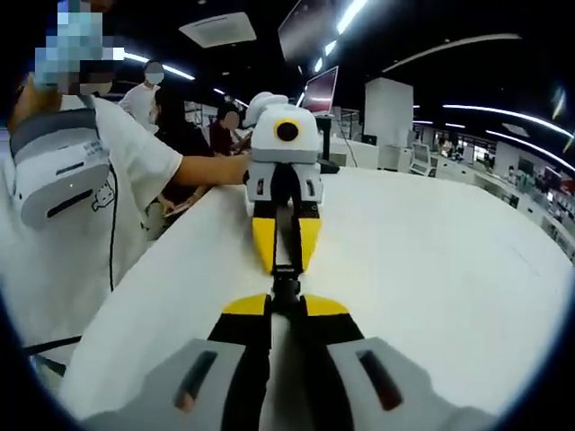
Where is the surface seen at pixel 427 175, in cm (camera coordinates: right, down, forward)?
(224.5, -62.6, 237.5)

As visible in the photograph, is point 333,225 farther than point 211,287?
Yes

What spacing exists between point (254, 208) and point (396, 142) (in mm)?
4763

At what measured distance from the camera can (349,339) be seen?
6.4 cm

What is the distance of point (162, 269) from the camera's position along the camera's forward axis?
5.86 inches

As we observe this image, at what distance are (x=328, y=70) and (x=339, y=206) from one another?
76.3 cm

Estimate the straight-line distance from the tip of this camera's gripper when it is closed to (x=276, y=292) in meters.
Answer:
0.022

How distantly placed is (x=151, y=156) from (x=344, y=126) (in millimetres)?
5727

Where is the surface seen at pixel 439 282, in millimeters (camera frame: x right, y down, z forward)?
(168, 75, 147)

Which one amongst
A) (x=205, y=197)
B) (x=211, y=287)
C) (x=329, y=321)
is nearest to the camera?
(x=329, y=321)

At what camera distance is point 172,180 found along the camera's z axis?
1.128 ft

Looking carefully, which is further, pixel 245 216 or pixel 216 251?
pixel 245 216

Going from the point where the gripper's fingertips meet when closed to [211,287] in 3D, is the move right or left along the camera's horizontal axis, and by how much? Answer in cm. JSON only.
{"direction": "left", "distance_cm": 7.4}

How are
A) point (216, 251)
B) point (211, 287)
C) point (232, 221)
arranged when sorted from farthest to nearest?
point (232, 221), point (216, 251), point (211, 287)

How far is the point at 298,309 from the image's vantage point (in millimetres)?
121

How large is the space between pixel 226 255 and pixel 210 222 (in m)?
0.079

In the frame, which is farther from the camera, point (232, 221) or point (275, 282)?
point (232, 221)

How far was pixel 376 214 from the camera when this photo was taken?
29.2cm

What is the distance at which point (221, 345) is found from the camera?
58 millimetres

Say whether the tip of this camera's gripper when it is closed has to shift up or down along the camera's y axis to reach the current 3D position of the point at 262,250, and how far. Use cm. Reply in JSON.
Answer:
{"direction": "up", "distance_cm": 2.3}

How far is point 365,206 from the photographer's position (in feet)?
1.041

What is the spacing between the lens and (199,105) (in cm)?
492.1

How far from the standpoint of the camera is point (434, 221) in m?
0.270

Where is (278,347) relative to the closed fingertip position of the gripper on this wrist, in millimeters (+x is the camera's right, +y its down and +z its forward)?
(-16, 29, -30)

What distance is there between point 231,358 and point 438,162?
129.90 inches

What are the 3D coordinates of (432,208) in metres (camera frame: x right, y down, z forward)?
(0.310, -0.012, 0.316)

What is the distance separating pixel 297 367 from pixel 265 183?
0.176 m
